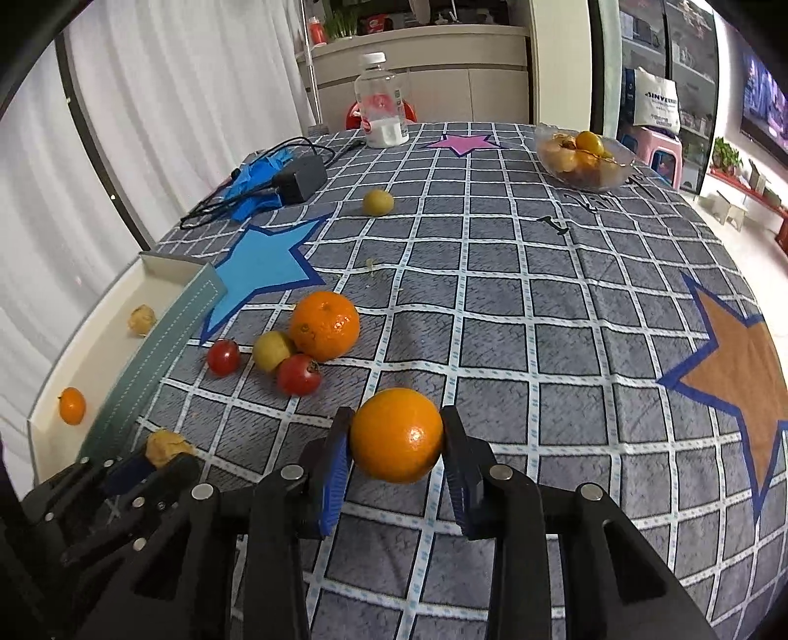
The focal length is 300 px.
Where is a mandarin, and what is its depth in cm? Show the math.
Location: (324, 323)
Edge pixels: (295, 307), (354, 342)
Size in the image = sqrt((354 - 295)^2 + (342 - 307)^2) = 69 px
True size: about 3.8 cm
Distance = focal length * true size / size in the image = 300 * 3.8 / 69 = 16.5 cm
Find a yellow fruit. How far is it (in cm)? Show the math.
Location: (398, 427)
Edge pixels: (349, 435), (442, 435)
Size in the image = 442 - 349 = 93 px
True size: about 3.1 cm
Distance = focal length * true size / size in the image = 300 * 3.1 / 93 = 10.0 cm
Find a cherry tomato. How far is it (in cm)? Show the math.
Location: (299, 376)
Edge pixels: (299, 353), (299, 395)
Size in the image = 395 - 353 = 42 px
True size: about 2.2 cm
Distance = focal length * true size / size in the image = 300 * 2.2 / 42 = 15.7 cm
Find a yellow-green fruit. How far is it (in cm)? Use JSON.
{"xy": [272, 347], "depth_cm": 15.9}
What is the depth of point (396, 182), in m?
0.31
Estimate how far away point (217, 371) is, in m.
0.17
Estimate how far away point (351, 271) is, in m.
0.22
